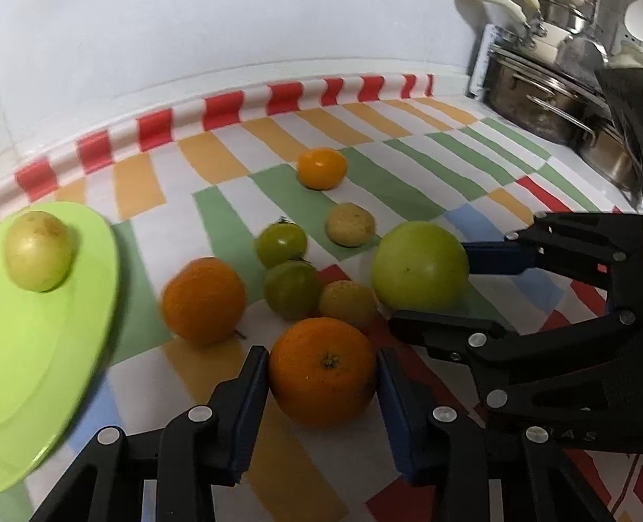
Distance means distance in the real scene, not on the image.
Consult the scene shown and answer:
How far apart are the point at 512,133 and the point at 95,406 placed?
523 millimetres

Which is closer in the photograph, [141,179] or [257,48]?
[141,179]

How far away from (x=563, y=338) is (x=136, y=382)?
17.9 centimetres

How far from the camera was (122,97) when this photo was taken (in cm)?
24.2

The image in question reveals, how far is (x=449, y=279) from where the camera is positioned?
0.133m

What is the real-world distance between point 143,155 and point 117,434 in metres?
0.287

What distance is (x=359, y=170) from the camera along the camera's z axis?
0.869 ft

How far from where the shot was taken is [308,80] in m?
0.335

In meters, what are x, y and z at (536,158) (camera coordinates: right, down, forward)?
(0.285, -0.140, 0.338)

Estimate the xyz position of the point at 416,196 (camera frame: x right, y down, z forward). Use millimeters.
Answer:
(76, -53, 246)

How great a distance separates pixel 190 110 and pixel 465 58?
522 mm

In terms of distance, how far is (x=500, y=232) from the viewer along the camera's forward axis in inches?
8.84

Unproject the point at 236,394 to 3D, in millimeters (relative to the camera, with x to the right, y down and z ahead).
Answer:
(-25, 39, 86)

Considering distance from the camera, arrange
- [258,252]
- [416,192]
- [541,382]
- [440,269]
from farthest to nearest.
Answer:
[416,192] > [258,252] > [440,269] > [541,382]

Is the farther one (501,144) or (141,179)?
(501,144)

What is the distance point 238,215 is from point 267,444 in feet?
0.489

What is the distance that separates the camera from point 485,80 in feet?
1.604

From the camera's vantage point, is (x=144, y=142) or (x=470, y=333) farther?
(x=144, y=142)

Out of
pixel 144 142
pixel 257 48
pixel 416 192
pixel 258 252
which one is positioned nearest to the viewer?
pixel 258 252

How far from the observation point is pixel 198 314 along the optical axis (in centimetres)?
12.5

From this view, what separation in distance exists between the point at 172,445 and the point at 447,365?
131 millimetres

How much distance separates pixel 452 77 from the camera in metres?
0.480

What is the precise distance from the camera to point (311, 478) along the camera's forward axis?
0.346 ft
